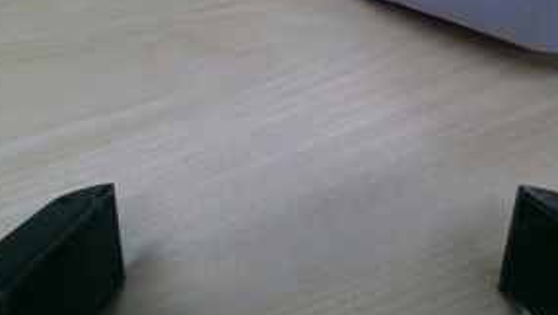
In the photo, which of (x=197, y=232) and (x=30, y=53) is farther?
(x=30, y=53)

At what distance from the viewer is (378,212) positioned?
0.11 m

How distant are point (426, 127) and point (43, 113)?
111 millimetres

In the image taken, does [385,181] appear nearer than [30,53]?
Yes

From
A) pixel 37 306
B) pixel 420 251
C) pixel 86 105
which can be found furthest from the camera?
pixel 86 105

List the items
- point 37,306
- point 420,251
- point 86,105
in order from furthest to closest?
point 86,105 > point 420,251 > point 37,306

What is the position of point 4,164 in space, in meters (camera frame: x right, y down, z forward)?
(-0.076, 0.002, 0.115)

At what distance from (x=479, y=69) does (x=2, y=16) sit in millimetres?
156

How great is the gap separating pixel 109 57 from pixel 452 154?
0.11 meters

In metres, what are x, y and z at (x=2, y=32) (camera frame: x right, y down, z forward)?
(-0.091, -0.041, 0.140)

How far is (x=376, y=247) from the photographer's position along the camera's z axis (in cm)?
10.3

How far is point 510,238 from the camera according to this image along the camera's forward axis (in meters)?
0.09

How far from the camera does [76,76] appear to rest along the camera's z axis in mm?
131

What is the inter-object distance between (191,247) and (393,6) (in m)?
0.10

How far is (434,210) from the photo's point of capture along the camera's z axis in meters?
0.11

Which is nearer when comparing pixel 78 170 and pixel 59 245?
pixel 59 245

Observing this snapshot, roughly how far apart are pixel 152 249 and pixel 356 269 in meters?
0.05

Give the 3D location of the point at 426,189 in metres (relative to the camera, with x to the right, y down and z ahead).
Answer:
(0.039, 0.009, 0.111)

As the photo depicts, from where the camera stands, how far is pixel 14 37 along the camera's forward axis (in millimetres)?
139

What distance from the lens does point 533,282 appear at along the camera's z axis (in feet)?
0.26

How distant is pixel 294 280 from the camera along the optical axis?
0.327 feet

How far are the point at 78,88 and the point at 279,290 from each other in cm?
8.6

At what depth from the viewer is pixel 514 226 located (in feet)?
0.28
